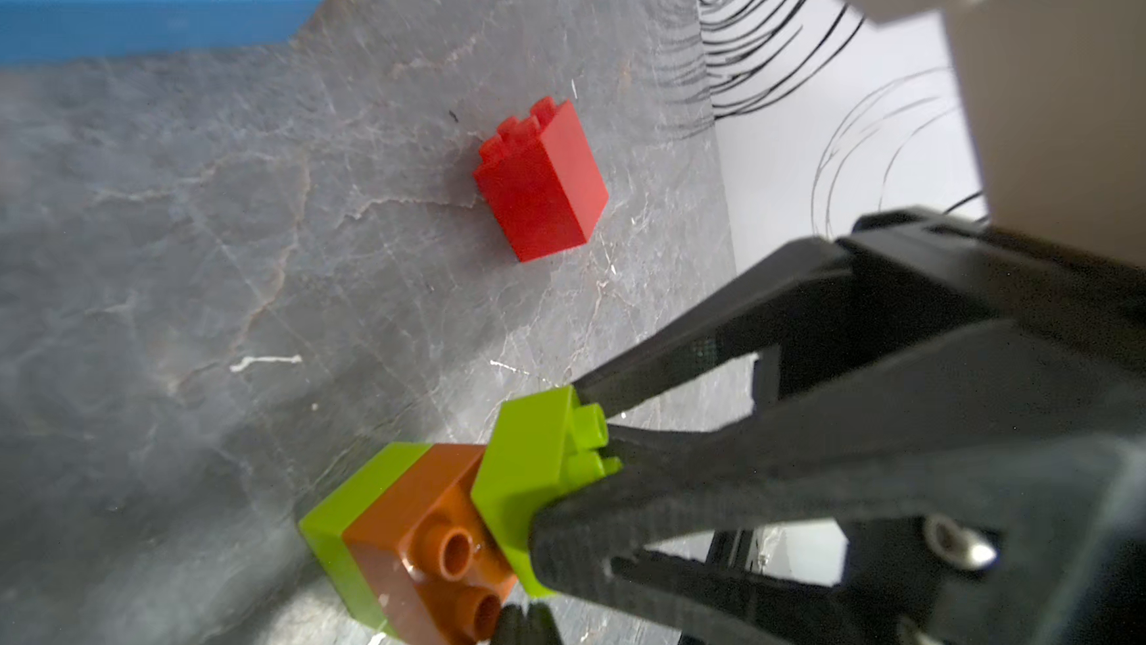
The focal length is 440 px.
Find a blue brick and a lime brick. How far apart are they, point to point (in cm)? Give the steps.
Blue brick: at (269, 5), depth ≈ 9.1 cm
Lime brick: at (540, 460), depth ≈ 9.1 cm
Gap across the image ≈ 10.3 cm
Depth gap = 9.1 - 9.1 = 0.0 cm
Distance = sqrt(gap across the image^2 + depth gap^2) = sqrt(10.3^2 + 0.0^2) = 10.3 cm
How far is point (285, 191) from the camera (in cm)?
10.8
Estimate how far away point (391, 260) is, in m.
0.13
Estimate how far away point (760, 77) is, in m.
0.50
